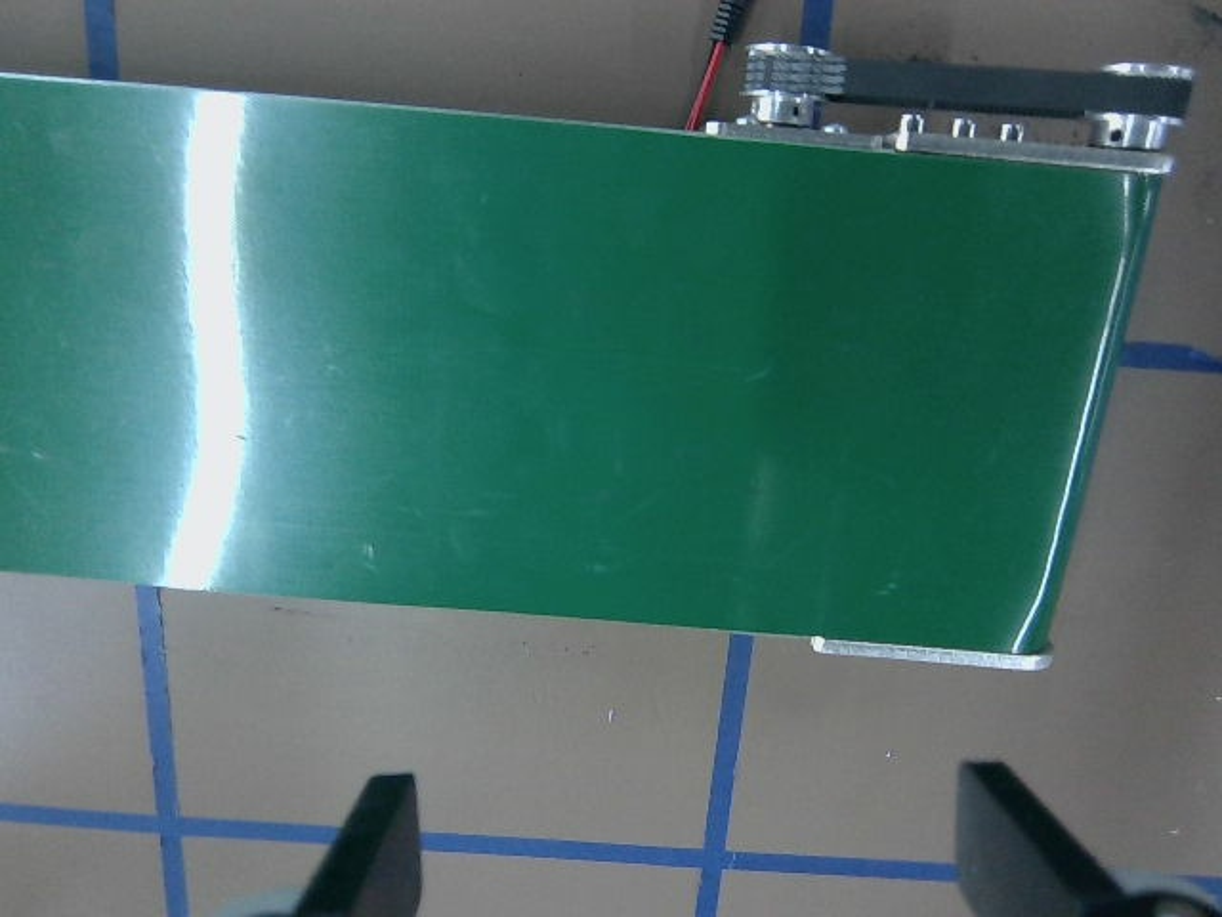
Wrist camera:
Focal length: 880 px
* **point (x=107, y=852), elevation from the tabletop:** 0 millimeters
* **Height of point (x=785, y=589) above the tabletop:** 73 millimeters
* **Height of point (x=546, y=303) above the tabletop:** 69 millimeters
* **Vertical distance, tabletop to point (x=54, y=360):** 69 millimeters
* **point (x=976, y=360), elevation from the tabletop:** 69 millimeters
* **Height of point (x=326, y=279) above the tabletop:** 68 millimeters
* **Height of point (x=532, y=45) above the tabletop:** 0 millimeters
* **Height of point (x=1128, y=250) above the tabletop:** 69 millimeters
